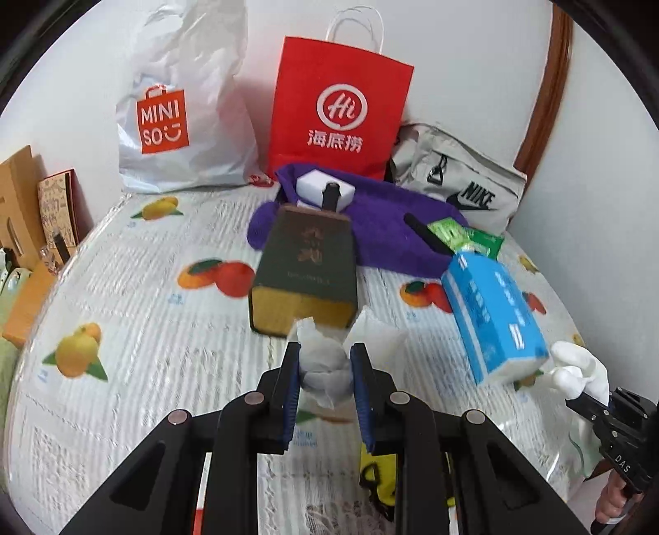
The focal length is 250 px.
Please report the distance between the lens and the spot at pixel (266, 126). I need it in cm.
44.4cm.
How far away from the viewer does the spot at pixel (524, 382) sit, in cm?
22.2cm.
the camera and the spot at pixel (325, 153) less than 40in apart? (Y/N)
Y.
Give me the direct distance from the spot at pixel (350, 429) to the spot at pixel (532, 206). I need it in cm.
82.5cm.
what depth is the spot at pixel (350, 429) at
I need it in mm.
168mm.
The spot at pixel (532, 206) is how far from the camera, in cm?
56.4cm.
